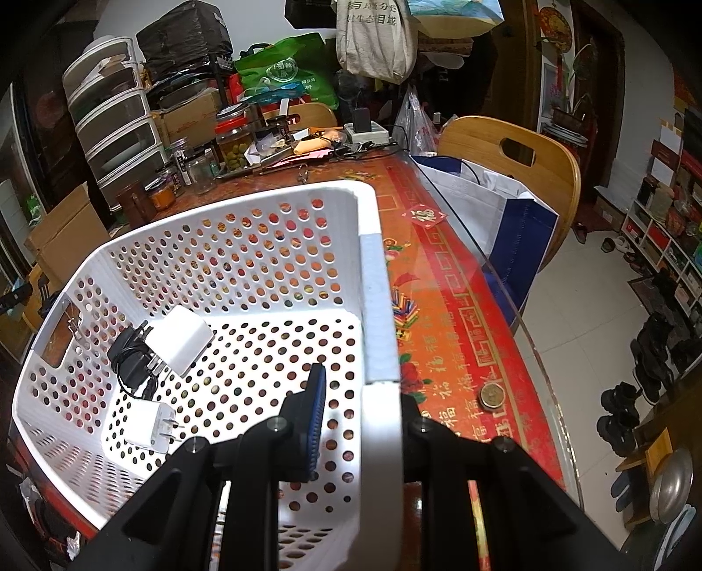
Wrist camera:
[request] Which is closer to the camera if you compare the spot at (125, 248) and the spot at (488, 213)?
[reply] spot at (125, 248)
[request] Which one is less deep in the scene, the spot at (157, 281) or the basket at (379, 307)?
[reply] basket at (379, 307)
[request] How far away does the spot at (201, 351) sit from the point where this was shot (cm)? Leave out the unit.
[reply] 23.0
